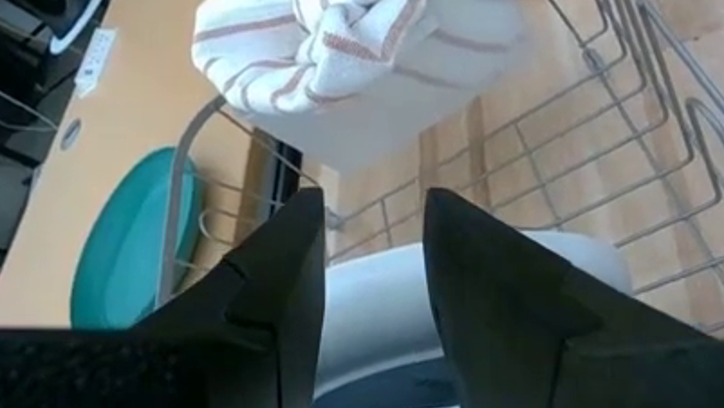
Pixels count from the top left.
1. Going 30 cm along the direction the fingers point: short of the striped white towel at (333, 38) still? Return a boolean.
false
